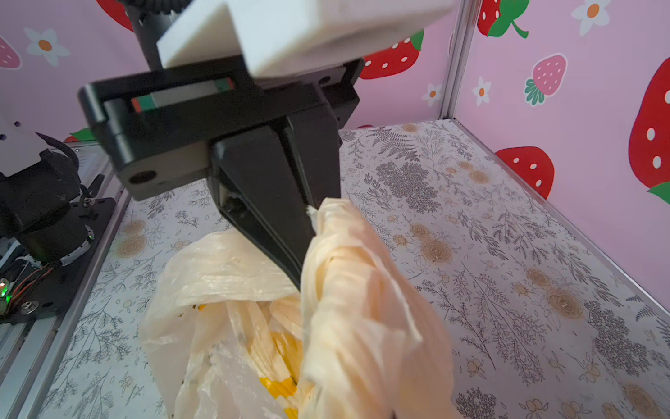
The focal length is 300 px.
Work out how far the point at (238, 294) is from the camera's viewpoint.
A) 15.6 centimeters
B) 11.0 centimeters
A) 15.6 centimeters
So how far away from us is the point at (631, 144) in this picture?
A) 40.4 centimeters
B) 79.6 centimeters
A) 40.4 centimeters
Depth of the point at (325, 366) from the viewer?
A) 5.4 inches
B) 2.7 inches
B) 2.7 inches
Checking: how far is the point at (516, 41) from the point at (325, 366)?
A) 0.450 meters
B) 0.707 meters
B) 0.707 meters
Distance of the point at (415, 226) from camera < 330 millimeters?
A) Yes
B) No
B) No
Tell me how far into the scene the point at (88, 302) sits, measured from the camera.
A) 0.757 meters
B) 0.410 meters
B) 0.410 meters
